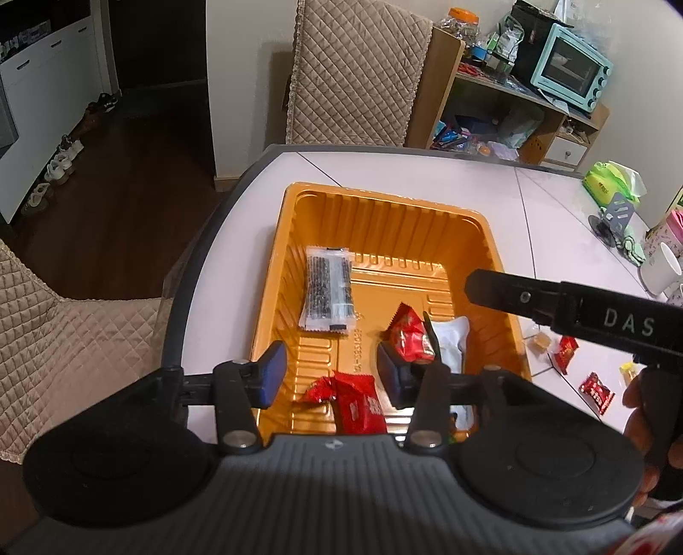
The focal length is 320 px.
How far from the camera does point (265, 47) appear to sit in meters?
0.962

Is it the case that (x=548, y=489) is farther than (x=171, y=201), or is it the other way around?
(x=171, y=201)

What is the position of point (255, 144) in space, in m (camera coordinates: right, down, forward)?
(-0.347, -0.565, 1.321)

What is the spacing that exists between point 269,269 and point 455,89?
4.516 feet

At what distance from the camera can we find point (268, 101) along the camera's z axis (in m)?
1.161

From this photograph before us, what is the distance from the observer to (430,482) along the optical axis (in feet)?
0.153

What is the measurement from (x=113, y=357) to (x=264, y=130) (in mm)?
1098

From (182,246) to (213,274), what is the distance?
1.071 meters

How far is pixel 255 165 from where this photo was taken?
1.393ft

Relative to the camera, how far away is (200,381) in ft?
0.299

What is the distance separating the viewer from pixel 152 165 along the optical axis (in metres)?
1.524

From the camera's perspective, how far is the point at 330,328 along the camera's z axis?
274 mm

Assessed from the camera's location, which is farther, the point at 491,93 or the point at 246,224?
the point at 491,93

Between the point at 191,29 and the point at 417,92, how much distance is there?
200.1cm

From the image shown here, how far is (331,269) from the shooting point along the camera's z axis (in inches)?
11.89

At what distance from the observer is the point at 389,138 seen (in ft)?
3.579

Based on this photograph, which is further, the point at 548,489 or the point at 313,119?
the point at 313,119

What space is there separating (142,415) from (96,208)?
1750mm

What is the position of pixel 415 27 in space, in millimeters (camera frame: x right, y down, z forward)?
(266, -780, 781)

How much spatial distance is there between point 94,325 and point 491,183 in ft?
2.825

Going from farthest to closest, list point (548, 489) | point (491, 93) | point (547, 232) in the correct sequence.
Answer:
point (491, 93) > point (547, 232) > point (548, 489)

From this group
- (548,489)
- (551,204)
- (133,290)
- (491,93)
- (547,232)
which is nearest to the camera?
(548,489)

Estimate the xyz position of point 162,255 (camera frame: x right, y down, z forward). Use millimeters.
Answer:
(-715, -61, 1200)
